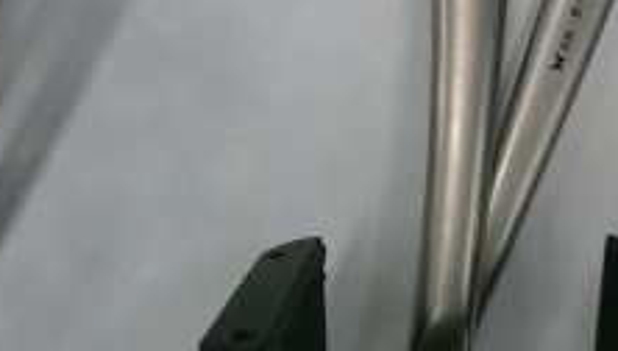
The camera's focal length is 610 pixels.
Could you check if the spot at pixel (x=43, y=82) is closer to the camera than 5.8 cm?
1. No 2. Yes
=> 1.
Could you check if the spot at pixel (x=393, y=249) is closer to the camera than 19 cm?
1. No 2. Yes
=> 2.
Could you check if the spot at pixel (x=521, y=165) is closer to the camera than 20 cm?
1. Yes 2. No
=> 1.
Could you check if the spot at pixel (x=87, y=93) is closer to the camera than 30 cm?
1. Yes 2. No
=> 1.
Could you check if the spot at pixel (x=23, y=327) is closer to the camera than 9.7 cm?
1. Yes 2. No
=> 2.
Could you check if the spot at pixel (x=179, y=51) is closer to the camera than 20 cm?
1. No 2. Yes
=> 2.
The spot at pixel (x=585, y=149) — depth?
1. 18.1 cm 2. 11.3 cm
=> 2.
